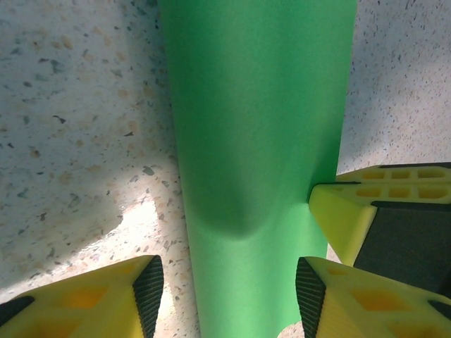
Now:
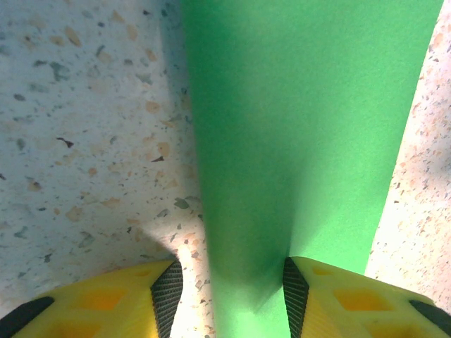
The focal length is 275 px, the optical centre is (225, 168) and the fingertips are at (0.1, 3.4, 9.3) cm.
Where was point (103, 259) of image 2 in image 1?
[87, 219]
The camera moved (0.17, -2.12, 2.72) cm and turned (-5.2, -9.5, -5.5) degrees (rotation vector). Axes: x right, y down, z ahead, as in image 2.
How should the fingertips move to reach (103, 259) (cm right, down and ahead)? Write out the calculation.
Same point in image 1: (87, 219)
Lens distortion: small
Without the rotation = (87, 219) rotated by (5.2, 9.5, 5.5) degrees = (138, 181)
Shift in y = 181 - 259 = -78 px
Pixels from centre = 181 - 168 = 13 px
Depth = (focal length × move down - pixels from centre × move ahead) / shift = (275 × (-2.12) - 13 × 2.72) / (-78) = (-583 - 35.36) / (-78) = -618.36 / (-78) = 7.9 cm
Right of the camera = (x - centre x) × depth / focal length = (103 - 225) × 7.9 / 275 = -3.5 cm
Down from the camera = (y - centre y) × depth / focal length = (259 - 168) × 7.9 / 275 = 2.6 cm
From the fingertips = (right, down, depth) - fingertips = (-3.5, 2.6, 7.9) - (0.1, 3.4, 9.3) = (-3.6, -0.8, -1.4) cm
Is that point where the fingertips would close? maybe
